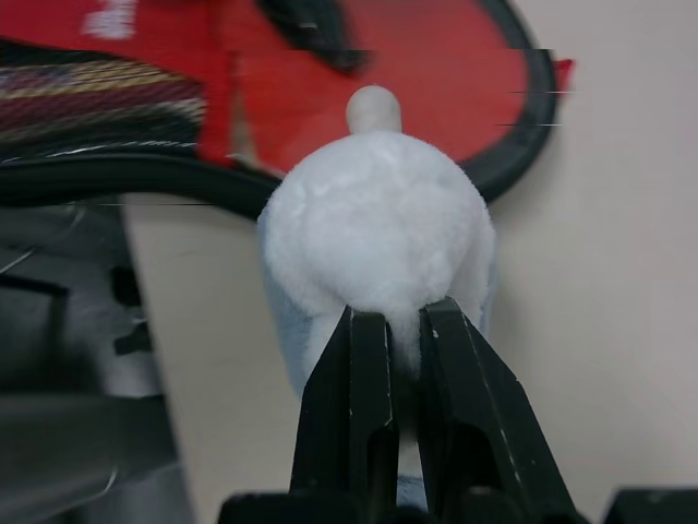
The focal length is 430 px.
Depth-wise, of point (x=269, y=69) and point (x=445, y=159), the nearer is point (x=445, y=159).
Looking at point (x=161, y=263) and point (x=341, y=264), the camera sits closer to point (x=341, y=264).
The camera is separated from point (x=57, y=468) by 30.9cm.
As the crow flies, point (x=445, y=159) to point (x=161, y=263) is 12.7cm.
